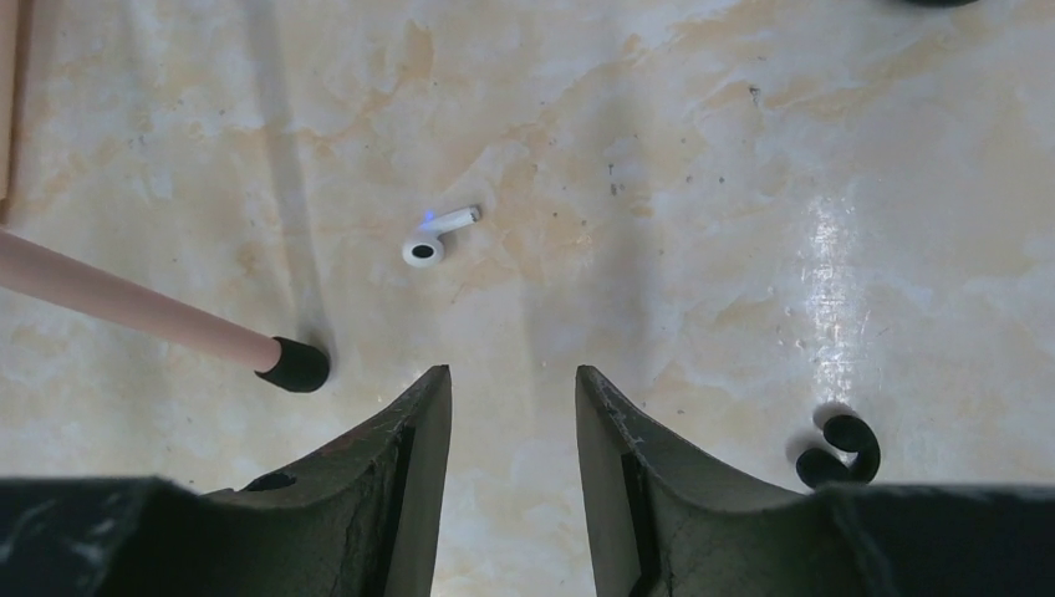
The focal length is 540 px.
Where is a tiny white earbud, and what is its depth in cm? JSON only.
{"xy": [423, 248], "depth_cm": 20.7}
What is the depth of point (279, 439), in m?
0.242
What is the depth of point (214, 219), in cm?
23.3
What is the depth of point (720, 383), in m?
0.185
